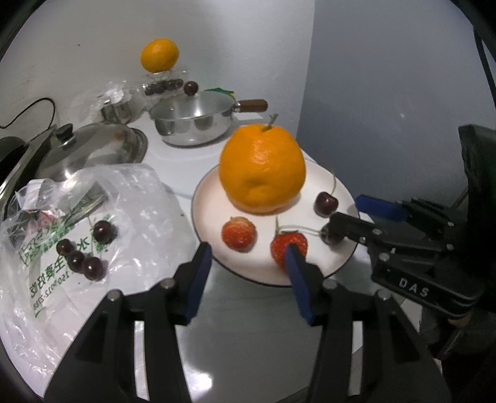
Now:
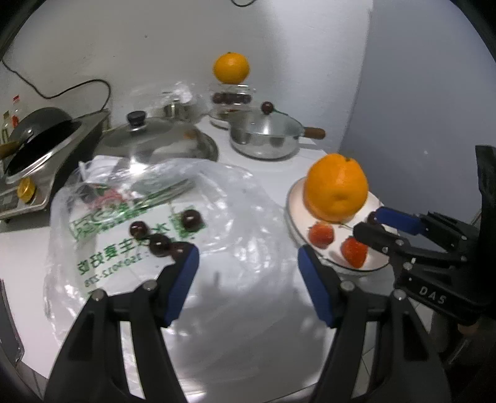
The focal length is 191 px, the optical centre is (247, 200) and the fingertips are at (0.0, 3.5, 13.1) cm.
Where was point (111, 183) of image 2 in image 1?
[39, 206]
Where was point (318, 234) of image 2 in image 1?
[229, 232]
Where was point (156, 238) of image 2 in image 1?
[74, 255]
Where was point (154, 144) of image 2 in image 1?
[86, 151]
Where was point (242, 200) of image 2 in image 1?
[141, 203]
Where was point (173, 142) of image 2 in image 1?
[104, 145]
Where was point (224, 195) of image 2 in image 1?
[125, 200]
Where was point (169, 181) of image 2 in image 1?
[79, 195]
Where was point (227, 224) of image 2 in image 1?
[130, 233]
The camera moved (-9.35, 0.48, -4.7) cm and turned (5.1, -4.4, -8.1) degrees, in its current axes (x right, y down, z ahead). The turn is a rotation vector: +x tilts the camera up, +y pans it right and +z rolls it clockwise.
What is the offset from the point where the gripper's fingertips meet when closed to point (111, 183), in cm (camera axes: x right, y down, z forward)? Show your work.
Same point in image 1: (39, 206)
Lens distortion: too large to triangulate
Depth by eye ≈ 21.3 cm
Right of the camera ≈ -18.7 cm
Down from the camera ≈ -2.4 cm
From the fingertips = (right, down, depth) - fingertips = (-18.7, -2.4, 21.3) - (0.0, 3.5, 13.1) = (-18.7, -5.9, 8.2) cm
Between the fingers? no
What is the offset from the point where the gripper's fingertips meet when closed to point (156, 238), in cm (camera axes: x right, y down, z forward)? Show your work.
Same point in image 1: (74, 255)
Lens distortion: too large to triangulate
Depth by eye ≈ 19.9 cm
Right of the camera ≈ -10.5 cm
Down from the camera ≈ 4.4 cm
From the fingertips = (right, down, depth) - fingertips = (-10.5, 4.4, 19.9) - (0.0, 3.5, 13.1) = (-10.5, 0.9, 6.8) cm
Between the fingers? no
